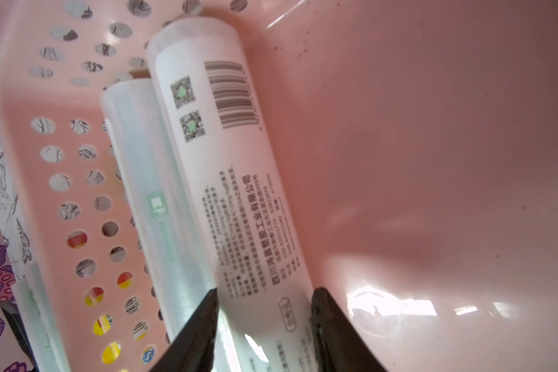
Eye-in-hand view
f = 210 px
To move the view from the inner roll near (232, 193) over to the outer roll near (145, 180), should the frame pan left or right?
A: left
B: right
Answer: A: left
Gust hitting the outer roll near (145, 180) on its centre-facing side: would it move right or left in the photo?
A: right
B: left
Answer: B: left
